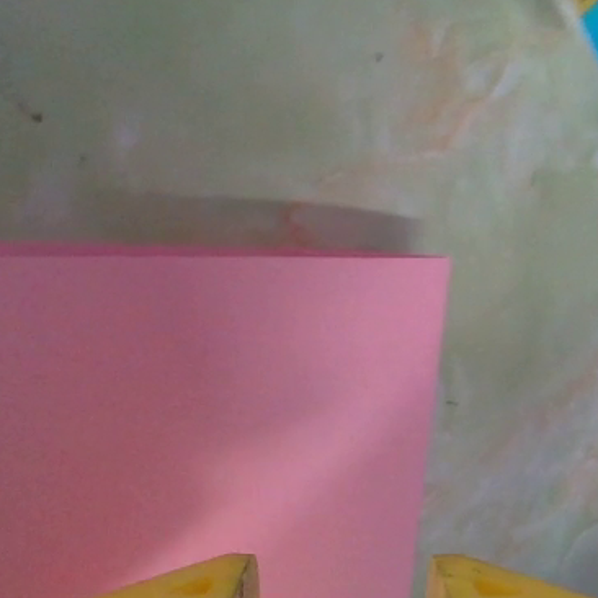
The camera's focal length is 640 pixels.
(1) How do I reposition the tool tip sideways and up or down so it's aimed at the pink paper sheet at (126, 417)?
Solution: 3.3 centimetres to the left; 1.5 centimetres up
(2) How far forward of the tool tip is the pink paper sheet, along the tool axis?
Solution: 1.1 centimetres
